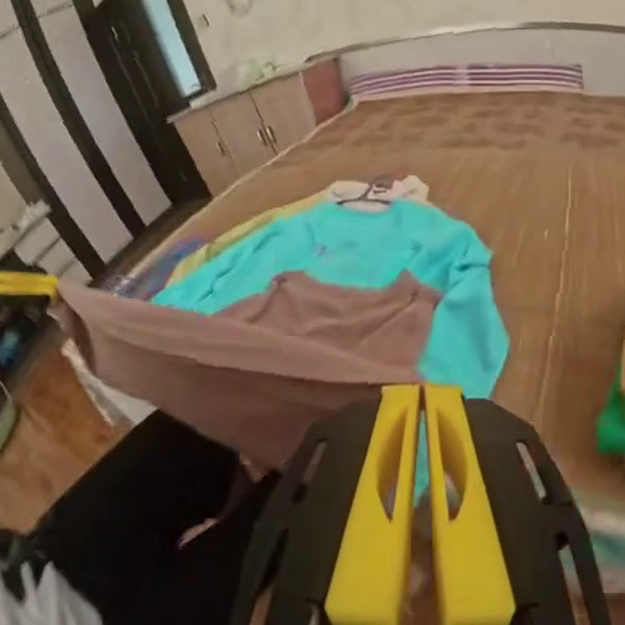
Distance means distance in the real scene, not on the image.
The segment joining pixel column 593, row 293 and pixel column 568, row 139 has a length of 31.5in.
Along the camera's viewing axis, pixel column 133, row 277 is 46.0in out.
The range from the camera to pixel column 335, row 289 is 25.6in.
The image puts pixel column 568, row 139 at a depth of 38.1in.
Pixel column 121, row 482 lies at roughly 19.6in from the camera.
